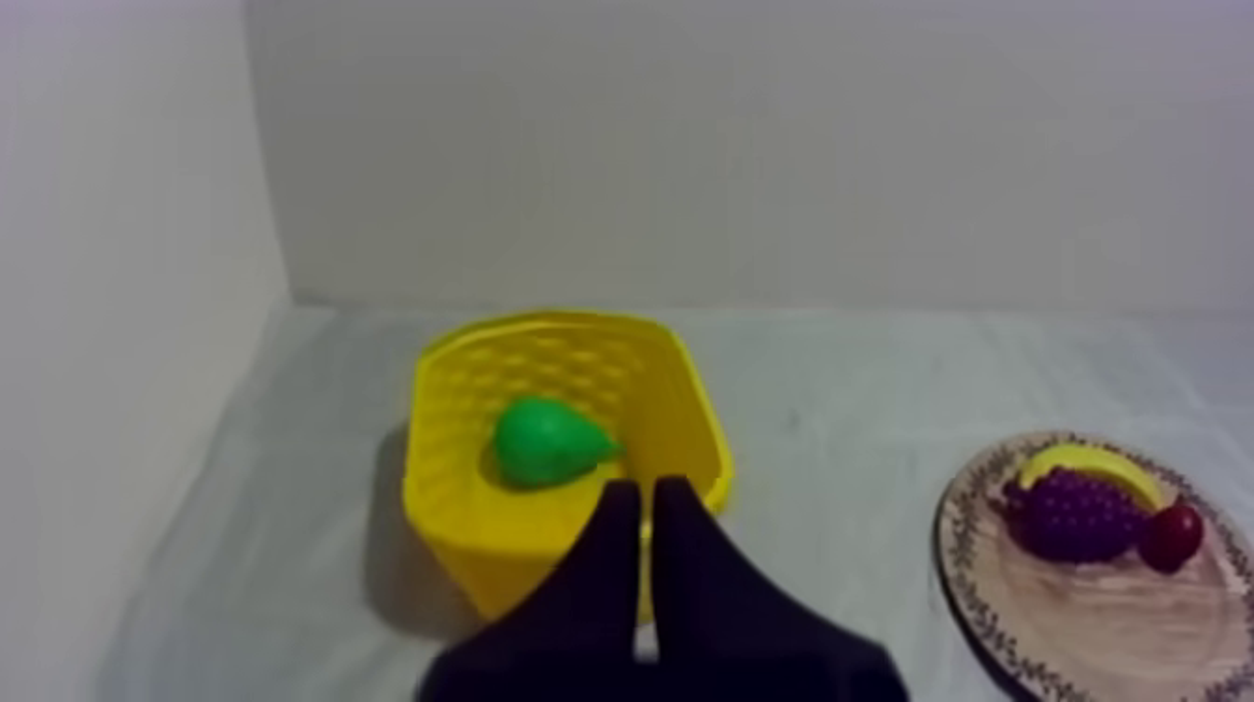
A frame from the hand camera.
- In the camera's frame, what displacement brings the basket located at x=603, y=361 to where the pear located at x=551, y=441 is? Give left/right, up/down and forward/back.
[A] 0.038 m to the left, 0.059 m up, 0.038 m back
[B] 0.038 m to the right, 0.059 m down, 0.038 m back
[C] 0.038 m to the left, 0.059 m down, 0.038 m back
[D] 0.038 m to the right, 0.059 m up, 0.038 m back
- C
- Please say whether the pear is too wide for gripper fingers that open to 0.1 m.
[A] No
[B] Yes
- A
